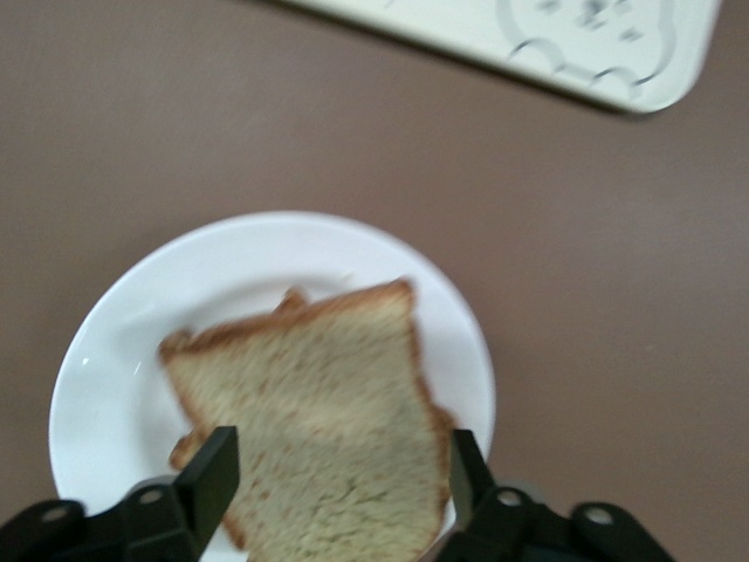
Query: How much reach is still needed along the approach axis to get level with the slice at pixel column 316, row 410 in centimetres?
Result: It's 4.1 cm.
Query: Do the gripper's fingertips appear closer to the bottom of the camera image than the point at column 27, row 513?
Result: No.
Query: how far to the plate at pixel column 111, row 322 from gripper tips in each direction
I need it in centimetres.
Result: You'd move 11.7 cm to the left, 3.4 cm up and 5.9 cm forward.
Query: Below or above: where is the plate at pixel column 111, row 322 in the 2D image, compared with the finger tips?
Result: The plate at pixel column 111, row 322 appears above the finger tips in the 2D image.
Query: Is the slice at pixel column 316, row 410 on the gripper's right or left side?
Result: It's left for the slice at pixel column 316, row 410.
